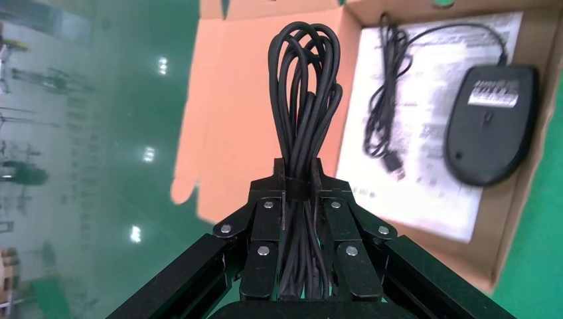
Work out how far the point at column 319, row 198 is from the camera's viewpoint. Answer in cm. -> 13.0 centimetres from the camera.
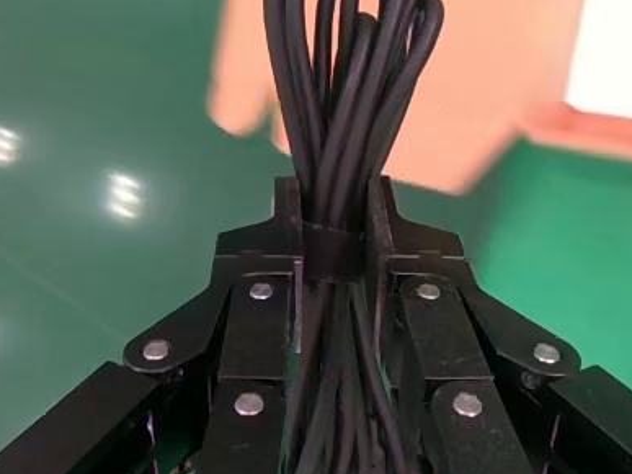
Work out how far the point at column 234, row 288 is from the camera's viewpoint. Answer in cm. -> 12.3 centimetres from the camera.
